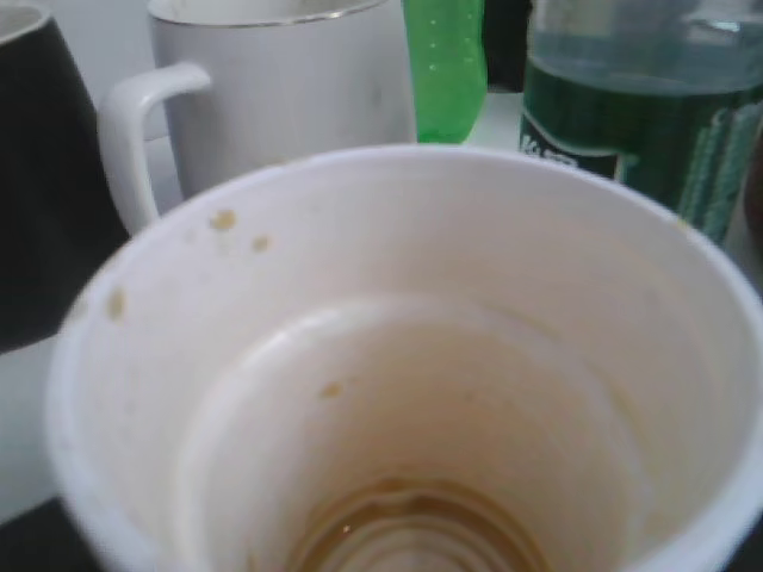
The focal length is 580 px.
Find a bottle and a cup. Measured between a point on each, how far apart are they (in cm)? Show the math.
Bottle: pixel (645, 89), depth ≈ 13.0 cm
Cup: pixel (268, 82), depth ≈ 16.9 cm
Offset across the image ≈ 9.1 cm
Depth offset = 16.9 − 13.0 = 3.9 cm
Distance = √(offset across the image² + depth offset²) = √(9.1² + 3.9²) = 9.9 cm
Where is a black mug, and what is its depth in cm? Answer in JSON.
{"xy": [62, 227], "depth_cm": 18.3}
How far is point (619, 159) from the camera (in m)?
0.138
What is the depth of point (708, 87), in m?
0.128
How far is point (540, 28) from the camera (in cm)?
14.3
